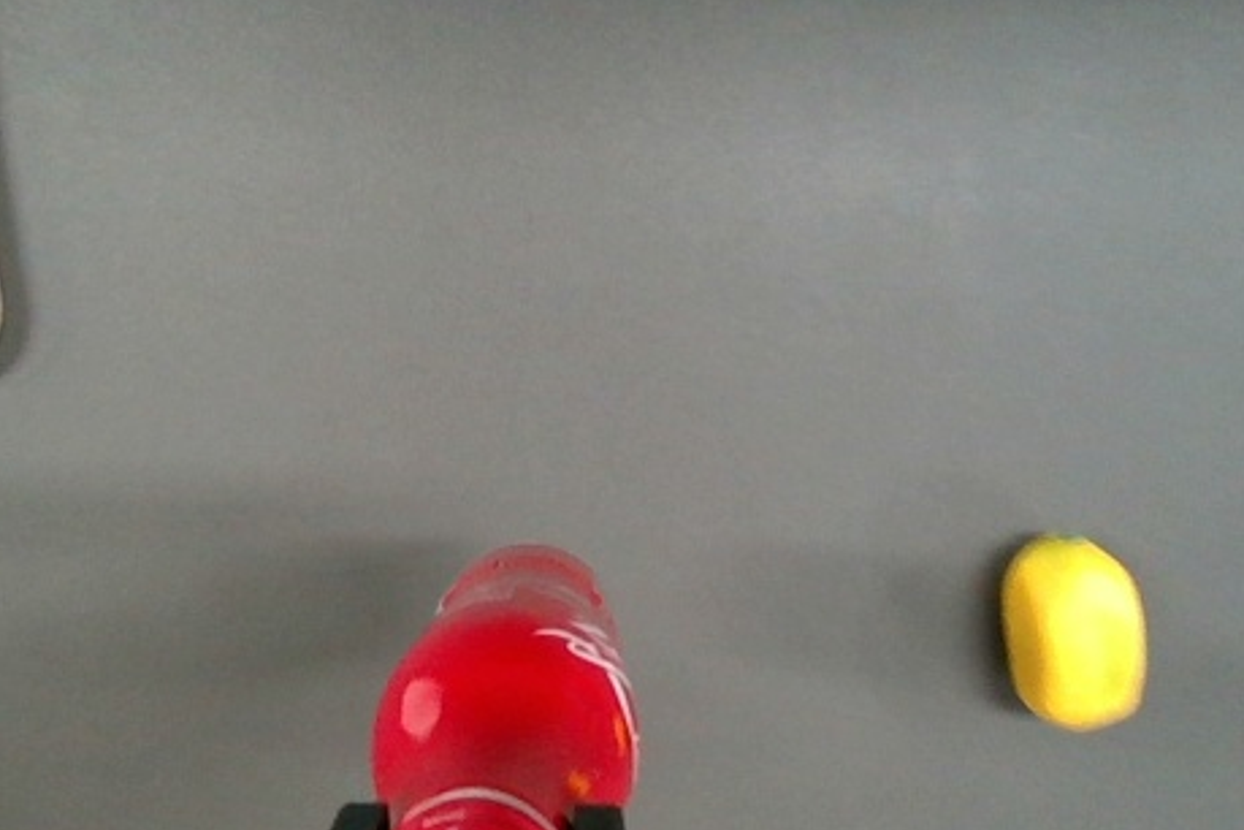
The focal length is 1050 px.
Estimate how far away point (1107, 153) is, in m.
0.411
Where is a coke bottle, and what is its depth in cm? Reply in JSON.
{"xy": [508, 722], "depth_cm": 16.8}
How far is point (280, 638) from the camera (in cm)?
47.4
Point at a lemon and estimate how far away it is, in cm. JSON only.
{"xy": [1069, 598], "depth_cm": 41.1}
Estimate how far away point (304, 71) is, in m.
0.417
